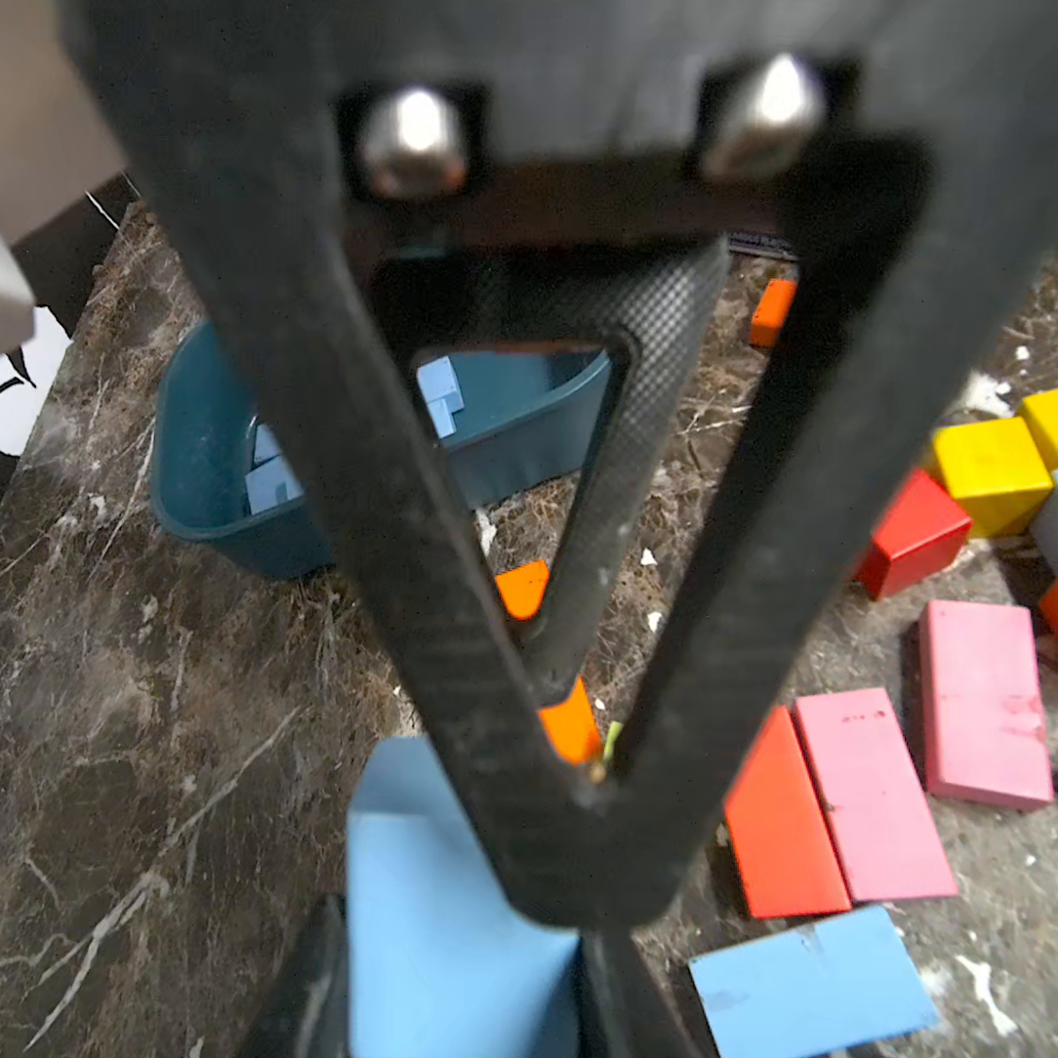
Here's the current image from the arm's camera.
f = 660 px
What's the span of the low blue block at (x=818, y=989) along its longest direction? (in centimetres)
6.0
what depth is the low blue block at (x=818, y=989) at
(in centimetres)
19.1
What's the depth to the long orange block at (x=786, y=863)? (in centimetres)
20.8
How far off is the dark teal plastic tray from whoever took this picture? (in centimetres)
34.2
